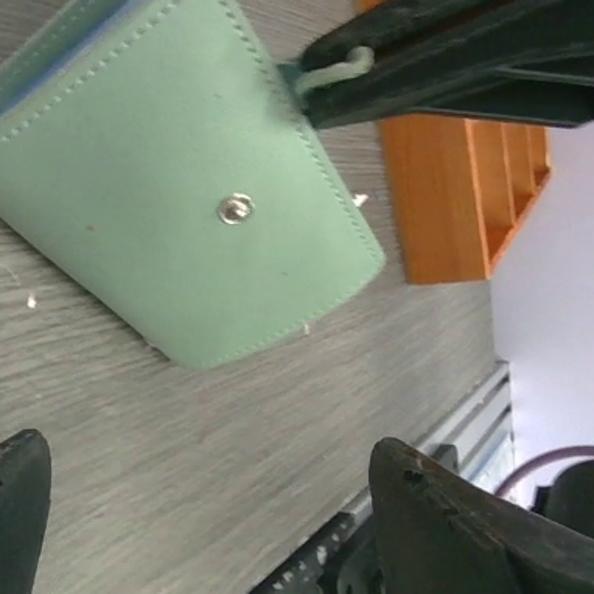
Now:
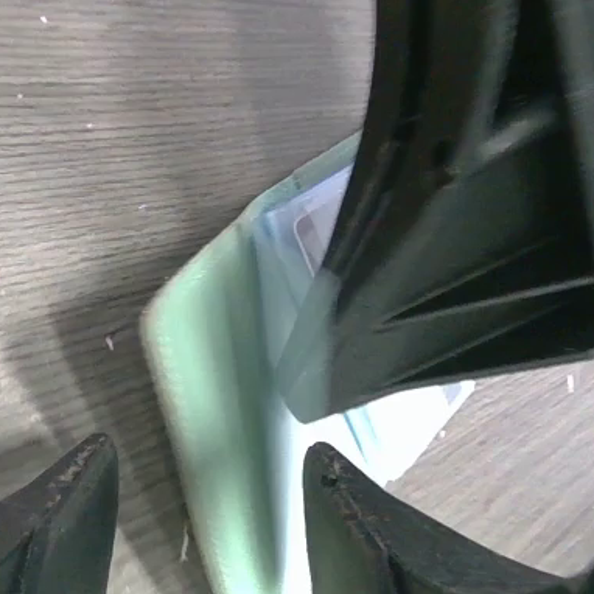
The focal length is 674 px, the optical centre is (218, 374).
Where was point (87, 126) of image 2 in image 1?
out of view
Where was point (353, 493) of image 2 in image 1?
on the gripper
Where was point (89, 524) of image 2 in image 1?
on the gripper
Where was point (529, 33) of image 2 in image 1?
moved
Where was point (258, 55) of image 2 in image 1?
out of view
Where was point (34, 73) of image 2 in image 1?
out of view
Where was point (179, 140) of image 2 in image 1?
out of view
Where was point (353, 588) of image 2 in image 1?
on the gripper
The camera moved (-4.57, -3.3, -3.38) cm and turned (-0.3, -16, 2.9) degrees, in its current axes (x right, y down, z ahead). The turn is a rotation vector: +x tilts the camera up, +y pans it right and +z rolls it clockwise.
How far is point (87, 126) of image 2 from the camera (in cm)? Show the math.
Match in image 1: out of view, so can't triangulate
Depth by eye ≈ 16.4 cm
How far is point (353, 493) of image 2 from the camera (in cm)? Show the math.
Match in image 1: it moves with the camera, so can't triangulate
Depth by eye ≈ 10.8 cm
